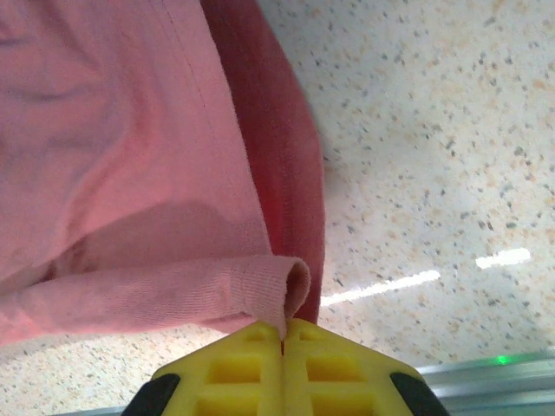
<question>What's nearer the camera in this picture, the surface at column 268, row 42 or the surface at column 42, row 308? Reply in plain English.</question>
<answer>That's the surface at column 268, row 42.</answer>
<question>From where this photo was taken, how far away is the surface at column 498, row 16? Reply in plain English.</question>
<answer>The camera is 5.4 in from the surface at column 498, row 16.</answer>
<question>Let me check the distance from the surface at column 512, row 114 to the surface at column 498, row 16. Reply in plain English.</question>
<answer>Around 1.6 in, point to point.</answer>
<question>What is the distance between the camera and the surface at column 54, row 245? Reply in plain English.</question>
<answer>The depth is 9.4 in.</answer>
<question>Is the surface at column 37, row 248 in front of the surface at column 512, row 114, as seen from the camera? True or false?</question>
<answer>False.</answer>
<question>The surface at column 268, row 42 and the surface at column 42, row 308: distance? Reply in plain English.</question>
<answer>My estimate is 8.9 in.</answer>
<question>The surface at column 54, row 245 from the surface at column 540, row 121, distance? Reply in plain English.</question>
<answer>Straight line: 11.5 in.</answer>
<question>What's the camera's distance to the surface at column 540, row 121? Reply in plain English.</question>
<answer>I'd say 5.5 in.</answer>
